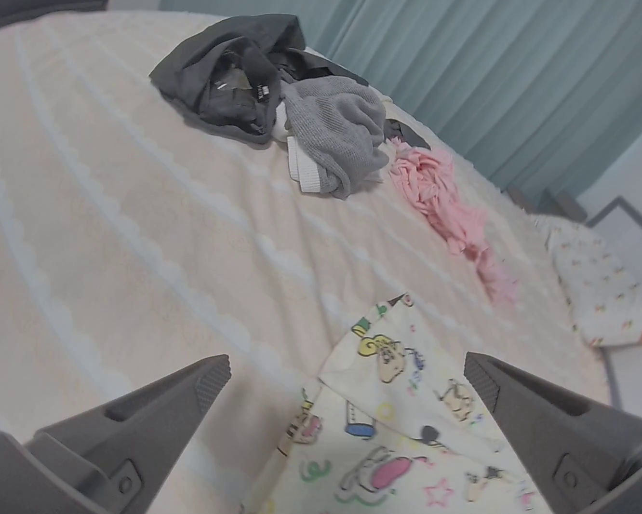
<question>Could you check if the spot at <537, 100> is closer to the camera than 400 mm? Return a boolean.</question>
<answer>false</answer>
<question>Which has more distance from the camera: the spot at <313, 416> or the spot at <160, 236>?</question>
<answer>the spot at <160, 236></answer>
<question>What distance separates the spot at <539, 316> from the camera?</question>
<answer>415 mm</answer>
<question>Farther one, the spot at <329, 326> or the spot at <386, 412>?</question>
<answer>the spot at <329, 326></answer>
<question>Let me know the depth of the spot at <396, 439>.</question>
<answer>147 mm</answer>
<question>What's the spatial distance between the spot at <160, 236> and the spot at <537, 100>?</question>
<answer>1620 mm</answer>
